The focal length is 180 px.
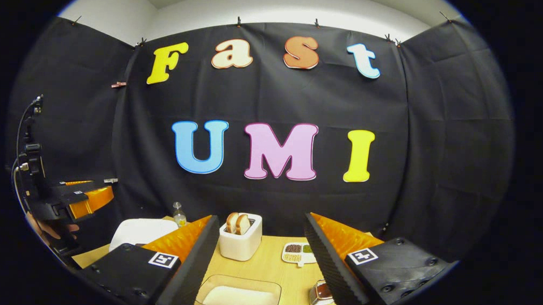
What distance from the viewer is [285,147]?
84.9 cm

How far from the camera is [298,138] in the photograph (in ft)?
2.765

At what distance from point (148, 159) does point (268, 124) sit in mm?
734

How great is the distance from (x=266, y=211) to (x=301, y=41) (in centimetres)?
112.3

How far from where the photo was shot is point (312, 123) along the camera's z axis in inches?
32.91

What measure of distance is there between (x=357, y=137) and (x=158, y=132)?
1102 mm

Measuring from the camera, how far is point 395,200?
2.785 feet

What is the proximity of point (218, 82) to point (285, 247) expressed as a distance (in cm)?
100.6

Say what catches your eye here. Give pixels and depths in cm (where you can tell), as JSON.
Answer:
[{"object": "white toaster", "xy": [241, 240], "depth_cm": 53.3}, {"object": "small divided dish", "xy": [299, 253], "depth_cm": 60.3}, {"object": "cooker", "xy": [143, 233]}, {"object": "little bottle", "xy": [177, 214], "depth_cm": 68.4}, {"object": "small shiny holder", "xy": [320, 291]}]

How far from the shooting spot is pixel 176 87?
81.8cm

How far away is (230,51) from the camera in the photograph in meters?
0.829

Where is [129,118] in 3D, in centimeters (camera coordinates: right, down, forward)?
(-86.9, -21.9, 76.9)

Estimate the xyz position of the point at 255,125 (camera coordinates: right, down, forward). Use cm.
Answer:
(-8.1, -15.3, 84.4)

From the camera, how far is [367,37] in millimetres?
801

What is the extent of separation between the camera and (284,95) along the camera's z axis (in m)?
0.835

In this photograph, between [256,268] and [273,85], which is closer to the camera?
[256,268]

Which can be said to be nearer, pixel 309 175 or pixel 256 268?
pixel 256 268

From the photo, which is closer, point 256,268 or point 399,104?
point 256,268
